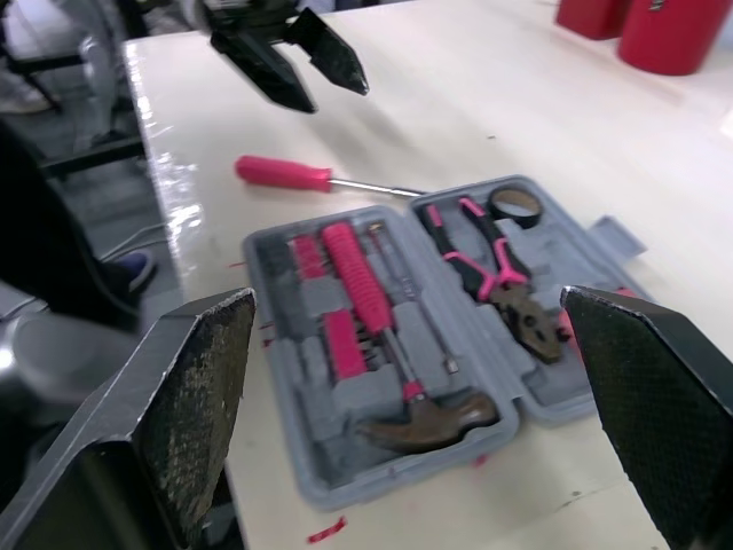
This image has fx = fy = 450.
[request] Please give distance of the tool case at pixel (x=325, y=453) from the screwdriver at pixel (x=301, y=174). In millimeters, please.
[reply] 240 millimetres
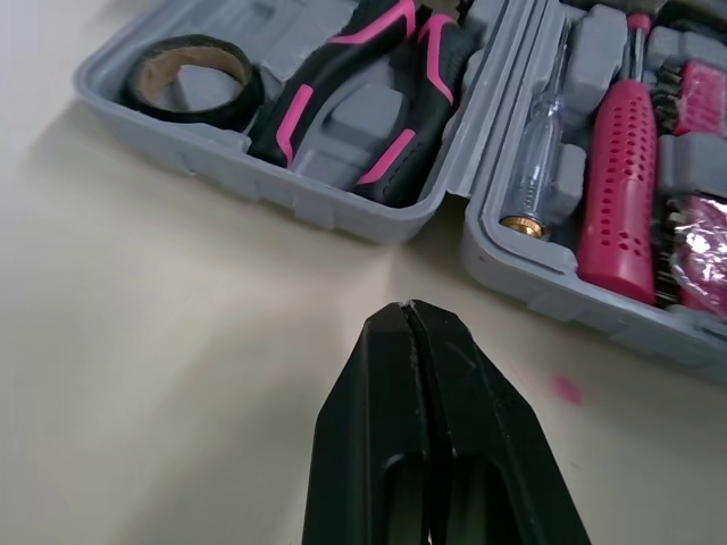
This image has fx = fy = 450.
[request] Please give distance of the tape roll at pixel (x=186, y=114) from the pink-handled screwdriver at pixel (x=621, y=186). In millimeters, please.
[reply] 134 millimetres
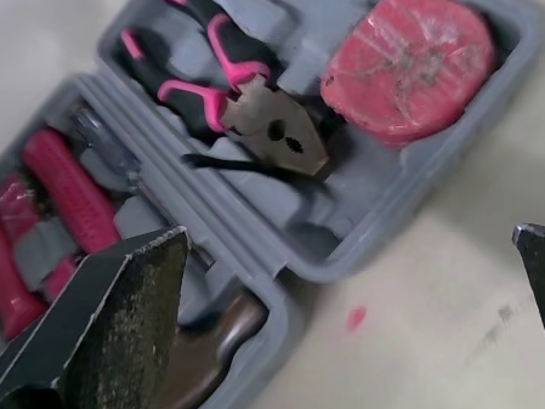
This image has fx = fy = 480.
[request] Please give distance of the surface at (x=192, y=40) from the open grey plastic tool case at pixel (x=397, y=219). In millimeters, please.
[reply] 143 millimetres
